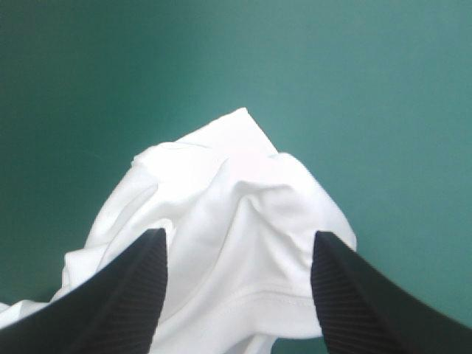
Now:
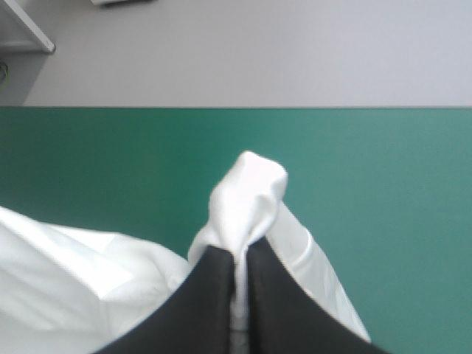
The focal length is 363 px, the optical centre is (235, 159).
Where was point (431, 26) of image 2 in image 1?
out of view
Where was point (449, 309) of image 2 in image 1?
out of view
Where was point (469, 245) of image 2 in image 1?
out of view
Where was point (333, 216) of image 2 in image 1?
[264, 80]
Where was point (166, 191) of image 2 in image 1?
out of view
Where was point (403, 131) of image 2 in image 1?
out of view
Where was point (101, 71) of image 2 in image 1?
out of view
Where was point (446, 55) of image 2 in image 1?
out of view
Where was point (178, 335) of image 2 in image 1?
on the gripper
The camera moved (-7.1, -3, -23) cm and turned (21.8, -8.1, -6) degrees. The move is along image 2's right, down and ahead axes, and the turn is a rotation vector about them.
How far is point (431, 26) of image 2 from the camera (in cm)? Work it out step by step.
Same point in image 1: out of view, so can't triangulate
Estimated depth ≈ 130.7 cm
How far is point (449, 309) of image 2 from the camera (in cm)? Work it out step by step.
Same point in image 1: out of view, so can't triangulate
Estimated depth ≈ 37.2 cm
